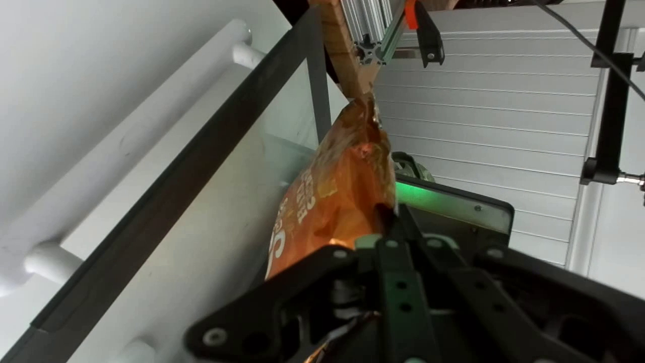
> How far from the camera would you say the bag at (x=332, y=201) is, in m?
It's roughly 0.169 metres from the lens.
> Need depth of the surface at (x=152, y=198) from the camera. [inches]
Somewhere near 6.7 inches.
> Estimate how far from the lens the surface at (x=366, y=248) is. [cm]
The camera is 13.4 centimetres from the surface at (x=366, y=248).
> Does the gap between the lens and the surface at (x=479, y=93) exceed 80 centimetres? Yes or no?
yes
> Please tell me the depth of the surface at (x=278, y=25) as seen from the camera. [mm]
About 312 millimetres.
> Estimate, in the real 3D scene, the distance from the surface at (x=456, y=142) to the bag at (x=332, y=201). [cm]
They're about 152.1 centimetres apart.
